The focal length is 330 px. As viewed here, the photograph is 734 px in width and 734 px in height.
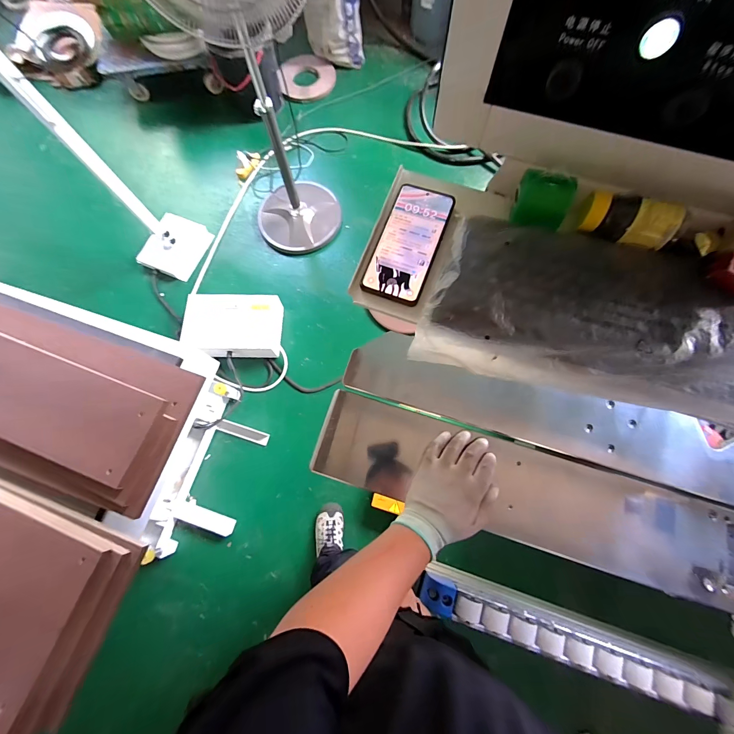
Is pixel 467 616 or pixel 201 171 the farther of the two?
pixel 201 171

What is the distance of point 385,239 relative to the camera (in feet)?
1.397

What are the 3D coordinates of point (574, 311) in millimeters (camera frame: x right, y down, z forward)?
(236, -63, 370)

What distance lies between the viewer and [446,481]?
44.5 cm

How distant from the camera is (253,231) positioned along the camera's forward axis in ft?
5.974

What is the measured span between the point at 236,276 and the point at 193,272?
0.739 ft

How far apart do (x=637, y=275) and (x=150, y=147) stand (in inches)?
96.11

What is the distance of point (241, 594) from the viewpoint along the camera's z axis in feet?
4.422

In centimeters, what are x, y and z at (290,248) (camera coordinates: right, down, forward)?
(-41.9, -65.2, 178.8)

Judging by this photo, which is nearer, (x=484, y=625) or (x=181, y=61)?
(x=484, y=625)

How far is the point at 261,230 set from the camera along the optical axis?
1.783m

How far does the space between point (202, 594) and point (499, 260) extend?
1662 mm

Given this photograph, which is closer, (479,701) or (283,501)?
(479,701)

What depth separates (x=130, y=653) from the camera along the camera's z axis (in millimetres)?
1282

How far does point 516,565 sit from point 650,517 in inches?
29.58

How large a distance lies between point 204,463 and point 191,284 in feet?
3.099

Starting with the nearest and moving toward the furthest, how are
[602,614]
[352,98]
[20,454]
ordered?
[20,454]
[602,614]
[352,98]

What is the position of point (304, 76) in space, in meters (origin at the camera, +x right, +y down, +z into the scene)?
(-0.415, -1.925, 2.154)

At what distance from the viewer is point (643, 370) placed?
0.344m

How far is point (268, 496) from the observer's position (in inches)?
57.35

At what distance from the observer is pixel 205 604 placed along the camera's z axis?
1340 mm

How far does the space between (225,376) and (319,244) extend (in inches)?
34.07

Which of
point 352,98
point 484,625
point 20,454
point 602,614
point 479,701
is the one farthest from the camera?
point 352,98
